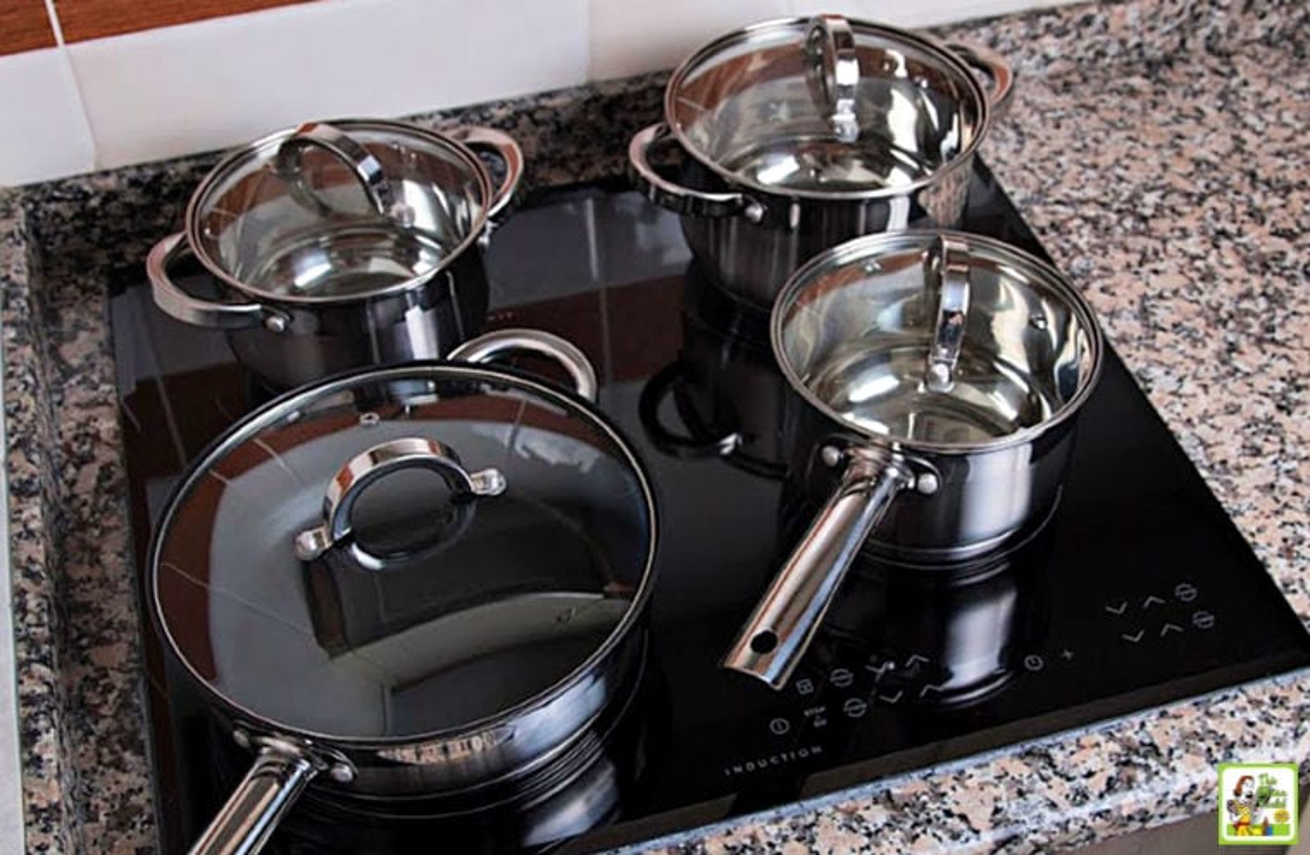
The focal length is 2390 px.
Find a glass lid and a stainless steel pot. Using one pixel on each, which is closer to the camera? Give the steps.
Glass lid: pixel (404, 554), depth ≈ 112.1 cm
Stainless steel pot: pixel (917, 411), depth ≈ 123.5 cm
Depths: 112.1 < 123.5
Closer: glass lid
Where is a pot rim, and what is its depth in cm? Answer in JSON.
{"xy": [386, 374], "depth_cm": 118.1}
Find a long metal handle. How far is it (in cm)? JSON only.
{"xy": [814, 573], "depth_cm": 108.3}
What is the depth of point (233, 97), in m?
1.34
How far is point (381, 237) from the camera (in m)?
1.32
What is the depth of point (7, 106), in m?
1.30
